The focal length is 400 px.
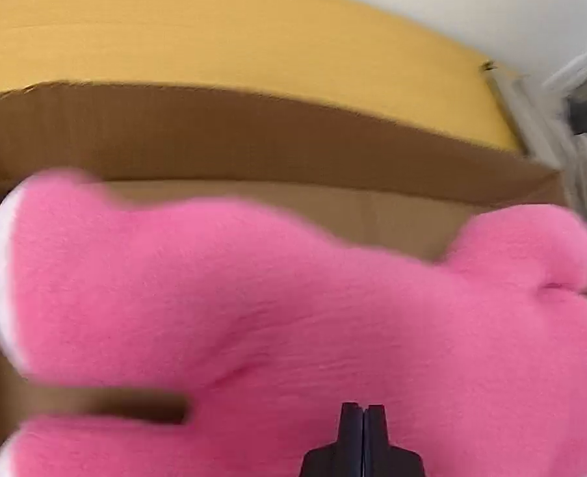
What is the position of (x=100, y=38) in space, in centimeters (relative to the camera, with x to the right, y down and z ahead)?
(-15.7, -16.1, 26.2)

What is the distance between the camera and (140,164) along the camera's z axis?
0.709 feet

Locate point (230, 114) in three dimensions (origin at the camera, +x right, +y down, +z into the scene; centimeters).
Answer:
(-3.4, -6.4, 19.9)

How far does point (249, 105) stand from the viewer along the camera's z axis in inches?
7.70

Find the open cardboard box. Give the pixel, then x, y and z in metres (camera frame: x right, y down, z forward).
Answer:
(257,118), at (-0.020, -0.063, 0.205)

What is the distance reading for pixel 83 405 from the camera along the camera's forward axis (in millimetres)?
158

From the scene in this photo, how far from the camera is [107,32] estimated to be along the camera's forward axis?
0.874 feet

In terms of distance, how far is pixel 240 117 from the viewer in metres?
0.203

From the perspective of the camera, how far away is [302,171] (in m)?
0.256

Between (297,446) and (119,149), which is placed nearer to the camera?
(297,446)

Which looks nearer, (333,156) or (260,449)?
(260,449)

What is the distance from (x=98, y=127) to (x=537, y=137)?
0.453m

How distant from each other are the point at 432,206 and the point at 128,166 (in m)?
0.231

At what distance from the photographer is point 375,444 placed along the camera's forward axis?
91 millimetres

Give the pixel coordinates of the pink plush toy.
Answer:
(296,339)

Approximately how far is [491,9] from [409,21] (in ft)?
0.383

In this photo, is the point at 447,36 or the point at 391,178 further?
the point at 447,36

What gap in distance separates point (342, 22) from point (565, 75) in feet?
1.354

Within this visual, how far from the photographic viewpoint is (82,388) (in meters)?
0.163
